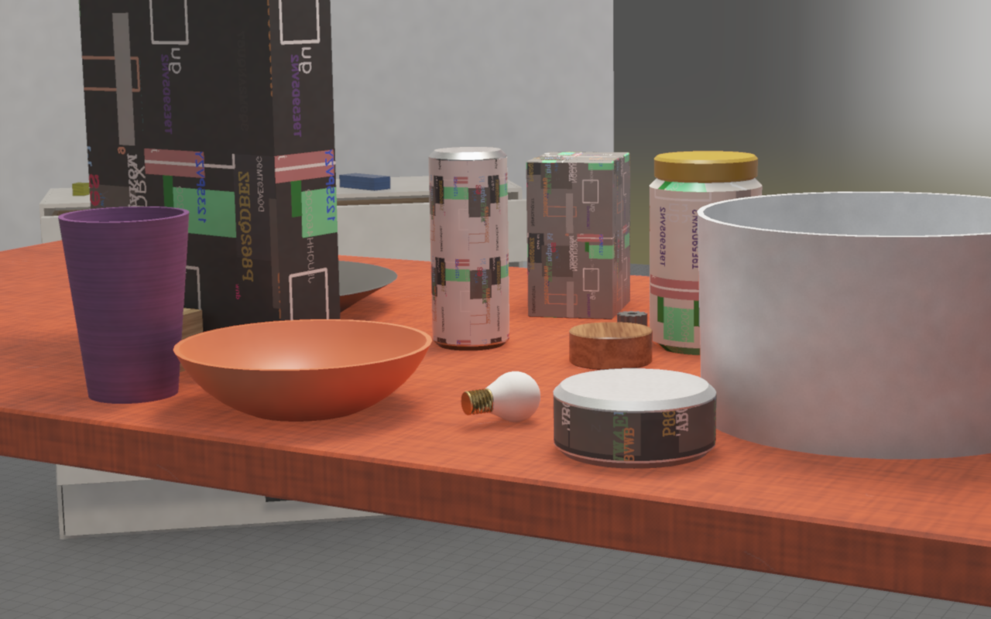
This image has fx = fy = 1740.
Prompt: Along the viewing direction, how far away is the surface at (262,132)? [m] Digits only.
Response: 1.081

Prompt: Estimate the distance from the camera to the bowl at pixel (303,352). [m] Digits only.
Response: 1.075

Prompt: What is the depth value of the gear at pixel (633,317)? [m] Digits only.
Response: 1.235

Prompt: Find the distance between the cup at pixel (128,298) and the camera. [m] Digits only.
Response: 1.018

Prompt: Tell me which of the can at pixel (469,247) and the surface at (661,386) is more distant from the lens.
Response: can at pixel (469,247)

Prompt: Where along the depth axis is the surface at (673,422), counting from the camera? [m] Digits only.
Response: 0.872

Prompt: Please determine how far apart the gear at pixel (633,317) and the bowl at pixel (303,352) are. [m] Digits only.
Response: 0.271

